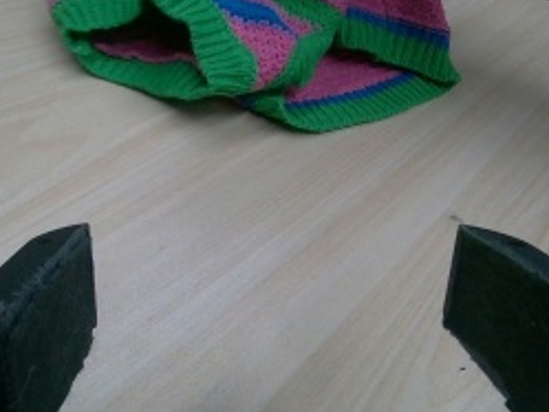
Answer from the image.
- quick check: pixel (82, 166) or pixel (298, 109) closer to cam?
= pixel (82, 166)
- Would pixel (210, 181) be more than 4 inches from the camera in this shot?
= Yes.
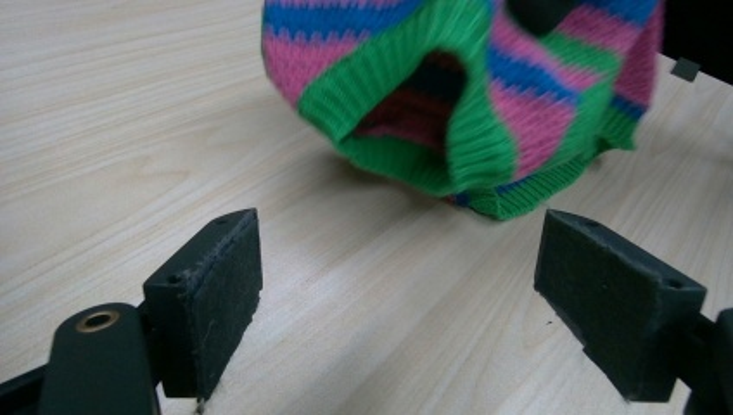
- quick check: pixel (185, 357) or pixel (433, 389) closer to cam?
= pixel (185, 357)
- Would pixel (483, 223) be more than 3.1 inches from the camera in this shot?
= Yes.
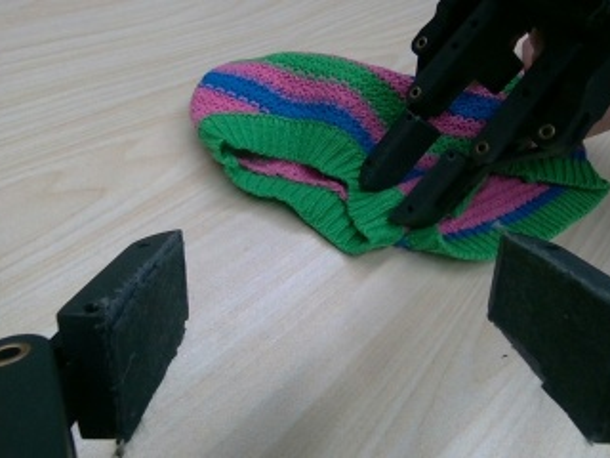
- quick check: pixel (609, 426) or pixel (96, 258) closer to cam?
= pixel (609, 426)
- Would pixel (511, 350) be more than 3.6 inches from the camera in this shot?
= Yes.
